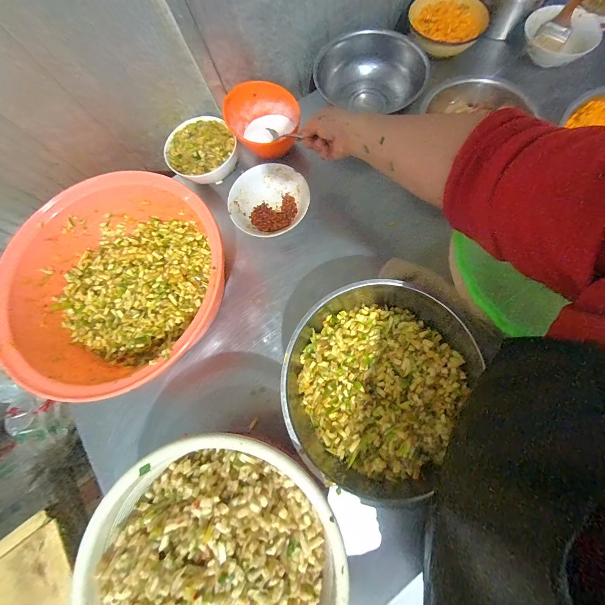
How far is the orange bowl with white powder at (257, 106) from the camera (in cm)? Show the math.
Endpoints: (222, 118), (300, 118)
True size ≈ 14.7 cm
Apparent size = 300 - 222 = 78 px
Focal length ≈ 300 px
Distance from the camera = focal length × true size / apparent size = 300 × 14.7 / 78 = 56.5 cm
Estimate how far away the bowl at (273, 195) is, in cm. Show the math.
Endpoints: (227, 200), (310, 200)
True size ≈ 15.3 cm
Apparent size = 310 - 227 = 83 px
Distance from the camera = focal length × true size / apparent size = 300 × 15.3 / 83 = 55.3 cm
